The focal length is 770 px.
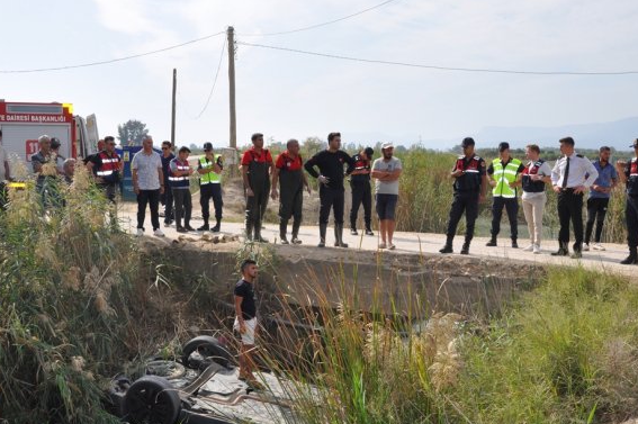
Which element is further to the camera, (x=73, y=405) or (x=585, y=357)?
(x=73, y=405)

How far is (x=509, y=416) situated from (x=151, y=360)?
5499 mm

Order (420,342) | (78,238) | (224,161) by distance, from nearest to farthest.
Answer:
1. (420,342)
2. (78,238)
3. (224,161)

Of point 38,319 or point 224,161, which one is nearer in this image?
point 38,319

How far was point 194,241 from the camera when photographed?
1247 centimetres

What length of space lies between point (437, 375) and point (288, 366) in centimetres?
125

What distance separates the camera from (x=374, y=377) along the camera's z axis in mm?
5585

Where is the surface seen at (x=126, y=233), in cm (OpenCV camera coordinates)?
(-270, 30, 1077)

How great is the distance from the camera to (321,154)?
39.5 feet

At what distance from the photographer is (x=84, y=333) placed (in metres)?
9.01

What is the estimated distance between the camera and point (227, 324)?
1141 centimetres

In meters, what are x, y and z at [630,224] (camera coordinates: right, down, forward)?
(4.41, 0.18, 10.79)

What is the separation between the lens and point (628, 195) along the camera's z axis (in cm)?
1060

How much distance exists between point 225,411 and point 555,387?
3440mm

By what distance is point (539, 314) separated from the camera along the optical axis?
24.5ft

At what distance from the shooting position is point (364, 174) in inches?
551

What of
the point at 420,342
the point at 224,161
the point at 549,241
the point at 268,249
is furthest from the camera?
the point at 224,161

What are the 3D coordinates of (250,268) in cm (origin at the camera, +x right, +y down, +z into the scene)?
(-77, 63, 858)

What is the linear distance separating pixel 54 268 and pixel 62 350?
979mm

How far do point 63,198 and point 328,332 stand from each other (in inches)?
215

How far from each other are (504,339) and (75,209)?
560cm

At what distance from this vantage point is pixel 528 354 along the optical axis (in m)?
6.78

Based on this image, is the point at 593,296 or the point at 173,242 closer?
the point at 593,296
